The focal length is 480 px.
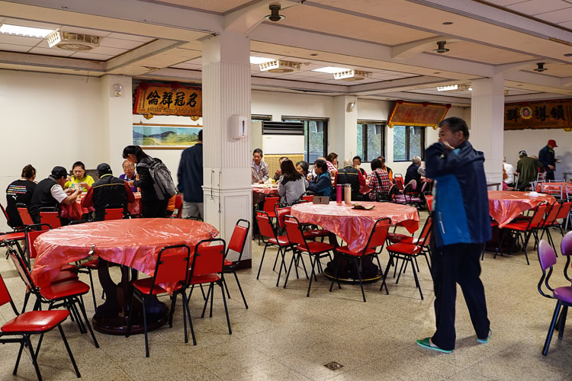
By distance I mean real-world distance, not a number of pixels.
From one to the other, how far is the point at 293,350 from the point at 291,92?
9275 mm

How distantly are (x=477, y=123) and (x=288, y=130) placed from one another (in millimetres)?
4614

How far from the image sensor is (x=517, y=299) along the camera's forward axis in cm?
495

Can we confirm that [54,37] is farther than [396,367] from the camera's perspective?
Yes

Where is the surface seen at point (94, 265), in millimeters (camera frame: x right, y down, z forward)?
(-1759, 686, 4354)

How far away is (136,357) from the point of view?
3493 millimetres

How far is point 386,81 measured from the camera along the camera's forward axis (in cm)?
1156

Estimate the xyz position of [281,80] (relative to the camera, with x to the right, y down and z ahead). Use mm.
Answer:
(-125, -2496, 10829)

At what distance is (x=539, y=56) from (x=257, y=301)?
6584 millimetres

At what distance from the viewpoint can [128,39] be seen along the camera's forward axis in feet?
21.9

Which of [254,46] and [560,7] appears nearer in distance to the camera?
[560,7]

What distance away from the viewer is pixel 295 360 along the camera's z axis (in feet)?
11.4

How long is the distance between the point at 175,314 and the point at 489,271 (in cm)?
385

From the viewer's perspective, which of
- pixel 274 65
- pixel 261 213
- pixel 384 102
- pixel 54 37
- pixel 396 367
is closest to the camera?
pixel 396 367

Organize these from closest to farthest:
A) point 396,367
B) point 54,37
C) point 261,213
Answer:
1. point 396,367
2. point 261,213
3. point 54,37

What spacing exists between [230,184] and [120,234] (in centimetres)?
214

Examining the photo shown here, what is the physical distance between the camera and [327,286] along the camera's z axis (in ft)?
17.6

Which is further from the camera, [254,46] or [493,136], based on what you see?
[493,136]

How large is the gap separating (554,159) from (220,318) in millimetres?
12790

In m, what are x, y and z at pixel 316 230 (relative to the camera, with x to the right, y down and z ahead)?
(0.36, 0.47, 5.75)

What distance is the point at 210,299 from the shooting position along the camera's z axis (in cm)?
479

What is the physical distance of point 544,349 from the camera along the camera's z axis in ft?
11.8

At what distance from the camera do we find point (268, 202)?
728 centimetres
